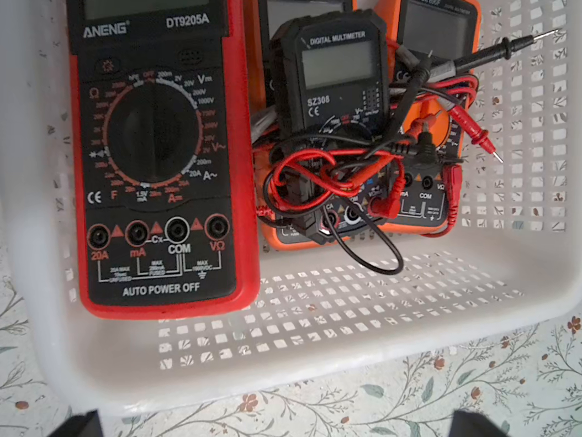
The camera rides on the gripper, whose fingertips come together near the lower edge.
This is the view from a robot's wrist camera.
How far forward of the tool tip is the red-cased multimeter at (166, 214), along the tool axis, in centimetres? 9.2cm ahead.
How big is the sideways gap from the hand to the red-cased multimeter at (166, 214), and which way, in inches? Something like 1.9in to the left.
